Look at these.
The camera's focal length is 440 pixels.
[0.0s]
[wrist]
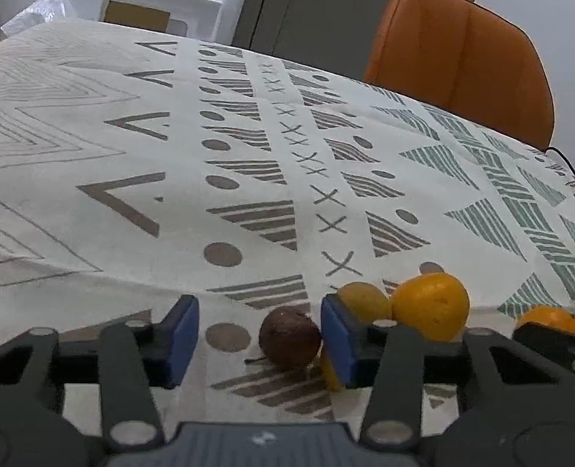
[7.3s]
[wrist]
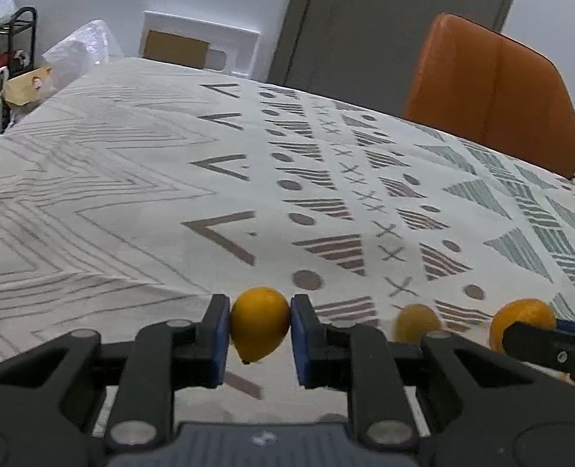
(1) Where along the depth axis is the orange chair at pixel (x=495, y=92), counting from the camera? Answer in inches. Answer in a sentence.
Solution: From the viewpoint of this photo, the orange chair at pixel (x=495, y=92) is 31.5 inches away.
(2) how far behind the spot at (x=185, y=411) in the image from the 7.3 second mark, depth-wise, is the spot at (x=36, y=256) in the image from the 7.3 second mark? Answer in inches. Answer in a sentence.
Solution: The range offset of the spot at (x=36, y=256) in the image from the 7.3 second mark beyond the spot at (x=185, y=411) in the image from the 7.3 second mark is 1.4 inches.
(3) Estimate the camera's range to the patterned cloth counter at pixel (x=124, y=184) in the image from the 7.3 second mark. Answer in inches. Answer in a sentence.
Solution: Along the camera's viewing axis, the patterned cloth counter at pixel (x=124, y=184) in the image from the 7.3 second mark is 10.5 inches out.
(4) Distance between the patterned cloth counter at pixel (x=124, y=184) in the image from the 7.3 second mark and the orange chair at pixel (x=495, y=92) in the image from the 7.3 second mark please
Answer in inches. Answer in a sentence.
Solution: From the patterned cloth counter at pixel (x=124, y=184) in the image from the 7.3 second mark to the orange chair at pixel (x=495, y=92) in the image from the 7.3 second mark it is 31.5 inches.
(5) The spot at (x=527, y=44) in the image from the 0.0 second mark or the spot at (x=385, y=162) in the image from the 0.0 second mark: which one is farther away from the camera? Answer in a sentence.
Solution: Of the spot at (x=527, y=44) in the image from the 0.0 second mark and the spot at (x=385, y=162) in the image from the 0.0 second mark, the camera is farther from the spot at (x=527, y=44) in the image from the 0.0 second mark.
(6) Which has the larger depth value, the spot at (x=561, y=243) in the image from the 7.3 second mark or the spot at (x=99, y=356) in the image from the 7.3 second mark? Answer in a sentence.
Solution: Checking the spot at (x=561, y=243) in the image from the 7.3 second mark against the spot at (x=99, y=356) in the image from the 7.3 second mark, the farther from the camera turns out to be the spot at (x=561, y=243) in the image from the 7.3 second mark.
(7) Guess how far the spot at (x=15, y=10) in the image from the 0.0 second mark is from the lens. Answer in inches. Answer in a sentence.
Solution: The spot at (x=15, y=10) in the image from the 0.0 second mark appears at a camera distance of 51.7 inches.
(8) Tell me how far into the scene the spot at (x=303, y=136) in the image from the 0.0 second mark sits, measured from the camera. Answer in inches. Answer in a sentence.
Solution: The spot at (x=303, y=136) in the image from the 0.0 second mark appears at a camera distance of 12.9 inches.
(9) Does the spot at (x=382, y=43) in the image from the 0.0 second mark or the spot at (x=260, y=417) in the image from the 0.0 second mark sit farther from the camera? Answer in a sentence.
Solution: Of the two, the spot at (x=382, y=43) in the image from the 0.0 second mark and the spot at (x=260, y=417) in the image from the 0.0 second mark, the farther is the spot at (x=382, y=43) in the image from the 0.0 second mark.
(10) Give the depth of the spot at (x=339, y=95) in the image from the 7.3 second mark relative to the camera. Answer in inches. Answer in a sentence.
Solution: Measured from the camera, the spot at (x=339, y=95) in the image from the 7.3 second mark is 67.9 inches away.
